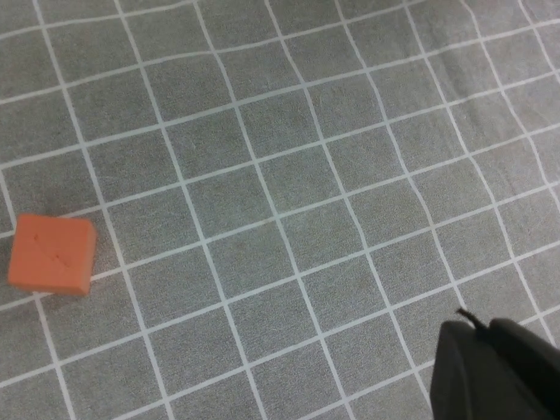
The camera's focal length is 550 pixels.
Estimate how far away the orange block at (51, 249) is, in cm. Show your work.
Real size ≈ 3.8 cm
Edges: (48, 292), (55, 217)
Size in the image = √((55 - 48)² + (292 - 217)²) = 75 px
Depth = focal length · real size / size in the image = 550 · 3.8 / 75 = 27.9 cm
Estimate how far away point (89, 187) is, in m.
0.32
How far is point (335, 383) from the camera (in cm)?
32.3
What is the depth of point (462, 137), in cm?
38.0
